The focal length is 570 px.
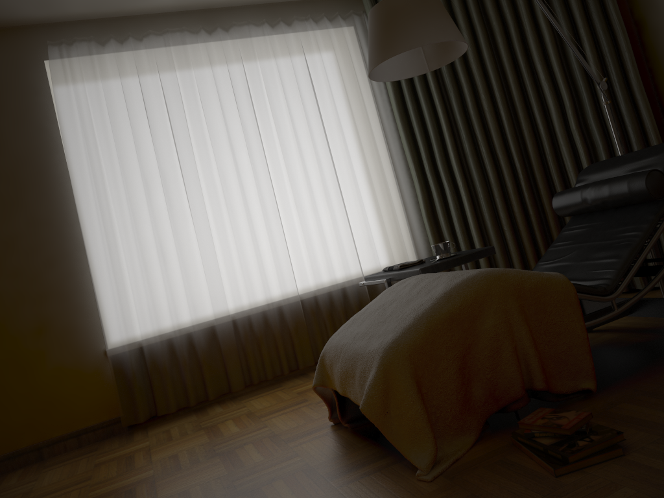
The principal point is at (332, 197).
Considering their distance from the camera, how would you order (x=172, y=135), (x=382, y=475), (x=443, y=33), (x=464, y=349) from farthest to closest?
(x=172, y=135), (x=443, y=33), (x=464, y=349), (x=382, y=475)

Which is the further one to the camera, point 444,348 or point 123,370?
point 123,370

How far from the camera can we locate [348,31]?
162 inches

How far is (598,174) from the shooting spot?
2763mm

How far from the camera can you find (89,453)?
299cm

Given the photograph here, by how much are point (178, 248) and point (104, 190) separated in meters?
0.55

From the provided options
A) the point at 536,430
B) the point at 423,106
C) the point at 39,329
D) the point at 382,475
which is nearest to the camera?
the point at 536,430

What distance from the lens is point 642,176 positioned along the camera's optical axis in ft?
7.73

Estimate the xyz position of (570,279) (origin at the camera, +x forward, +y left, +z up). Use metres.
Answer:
(2.41, -1.01, -0.35)

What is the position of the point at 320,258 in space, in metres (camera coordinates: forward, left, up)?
(3.74, 0.07, -0.40)

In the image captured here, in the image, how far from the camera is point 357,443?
212cm

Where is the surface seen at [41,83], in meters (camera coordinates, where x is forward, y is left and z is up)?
(3.42, 1.73, 0.68)

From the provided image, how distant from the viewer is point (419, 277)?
235 centimetres

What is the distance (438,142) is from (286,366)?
1.75 meters

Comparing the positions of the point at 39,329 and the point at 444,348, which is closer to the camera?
the point at 444,348

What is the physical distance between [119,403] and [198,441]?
0.76m

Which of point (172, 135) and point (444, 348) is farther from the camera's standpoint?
point (172, 135)

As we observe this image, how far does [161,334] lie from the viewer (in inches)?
131

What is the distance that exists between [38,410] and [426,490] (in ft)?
8.02

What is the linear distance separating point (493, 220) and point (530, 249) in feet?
0.94

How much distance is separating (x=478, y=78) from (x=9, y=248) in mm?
3018

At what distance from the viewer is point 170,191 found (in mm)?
3480

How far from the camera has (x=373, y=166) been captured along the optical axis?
3.98 m
